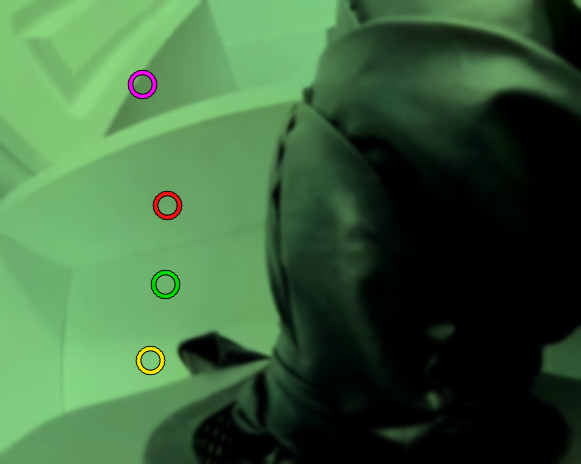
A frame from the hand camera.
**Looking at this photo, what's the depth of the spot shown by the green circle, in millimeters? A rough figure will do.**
140 millimeters

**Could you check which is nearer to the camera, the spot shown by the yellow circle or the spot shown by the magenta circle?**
The spot shown by the yellow circle

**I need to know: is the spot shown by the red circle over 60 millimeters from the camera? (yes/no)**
Yes

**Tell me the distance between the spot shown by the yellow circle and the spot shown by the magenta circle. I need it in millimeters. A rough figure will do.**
272 millimeters

